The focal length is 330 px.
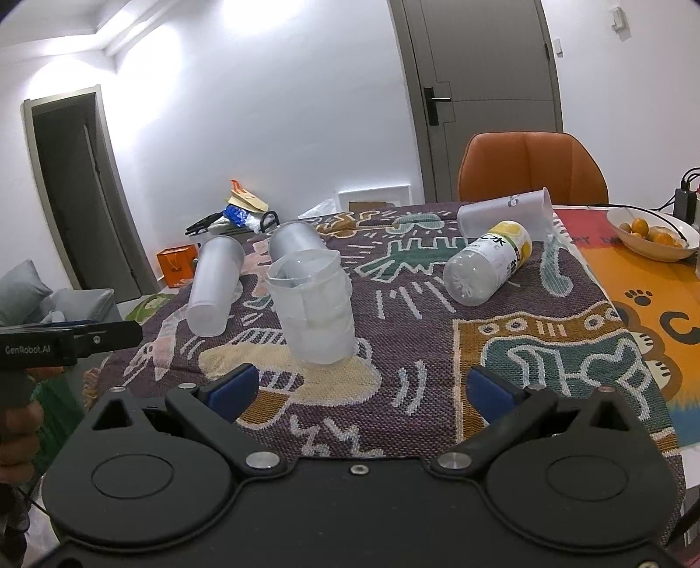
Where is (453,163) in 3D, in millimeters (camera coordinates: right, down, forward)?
(549, -740, 1743)

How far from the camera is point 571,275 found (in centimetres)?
33.2

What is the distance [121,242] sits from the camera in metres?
2.384

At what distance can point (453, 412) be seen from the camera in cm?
23.3

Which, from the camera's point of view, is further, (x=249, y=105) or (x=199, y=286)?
(x=249, y=105)

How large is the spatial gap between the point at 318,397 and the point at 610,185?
146.5 centimetres

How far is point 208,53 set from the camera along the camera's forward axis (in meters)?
1.643

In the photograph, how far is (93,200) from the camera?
215.6 centimetres

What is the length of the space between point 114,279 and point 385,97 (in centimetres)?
285.0

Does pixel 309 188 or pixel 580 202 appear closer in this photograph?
pixel 580 202

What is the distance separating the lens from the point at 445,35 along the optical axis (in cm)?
136.0

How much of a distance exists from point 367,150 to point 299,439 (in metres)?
1.863

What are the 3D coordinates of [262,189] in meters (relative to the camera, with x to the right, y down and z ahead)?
(-0.668, -0.699, 2.116)

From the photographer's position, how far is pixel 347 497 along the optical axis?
48 millimetres

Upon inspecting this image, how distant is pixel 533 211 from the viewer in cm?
41.1

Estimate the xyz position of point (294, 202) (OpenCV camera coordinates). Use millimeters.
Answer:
(-434, -592, 2107)

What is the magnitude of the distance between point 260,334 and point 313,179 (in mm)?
1800

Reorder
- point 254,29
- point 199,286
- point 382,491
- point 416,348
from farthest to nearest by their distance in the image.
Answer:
point 254,29, point 199,286, point 416,348, point 382,491

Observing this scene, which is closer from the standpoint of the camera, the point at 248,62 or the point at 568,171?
the point at 568,171

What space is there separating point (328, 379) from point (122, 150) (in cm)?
304.8

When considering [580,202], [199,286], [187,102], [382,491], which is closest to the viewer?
[382,491]

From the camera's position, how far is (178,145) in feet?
6.723

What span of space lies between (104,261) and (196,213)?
1.200 metres
